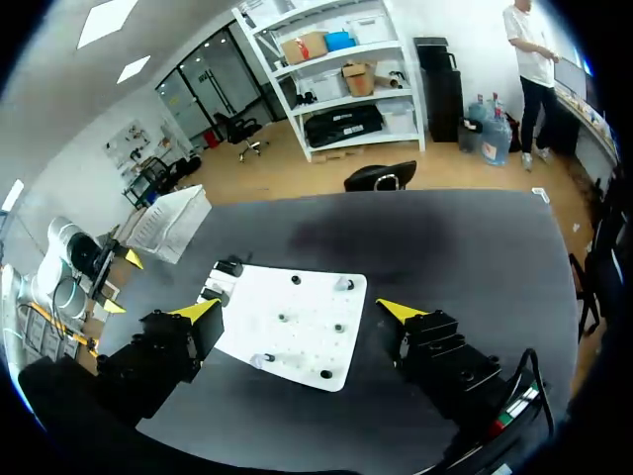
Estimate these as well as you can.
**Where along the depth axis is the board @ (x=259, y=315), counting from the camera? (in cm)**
Around 29.2 cm.

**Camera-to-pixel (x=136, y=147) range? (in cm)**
That's 298.9 cm.

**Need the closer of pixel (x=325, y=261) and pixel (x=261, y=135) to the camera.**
Pixel (x=325, y=261) is the nearer one.

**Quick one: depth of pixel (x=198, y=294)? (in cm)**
Pixel (x=198, y=294) sits about 37.9 cm away.

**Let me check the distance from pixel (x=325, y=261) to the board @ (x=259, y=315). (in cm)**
Just about 13.1 cm.

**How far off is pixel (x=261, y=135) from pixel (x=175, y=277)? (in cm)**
My estimate is 356.0 cm.

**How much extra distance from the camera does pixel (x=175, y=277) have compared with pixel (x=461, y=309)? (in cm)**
25.3 cm more distance.

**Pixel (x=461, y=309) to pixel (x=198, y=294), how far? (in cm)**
roughly 45.4 cm

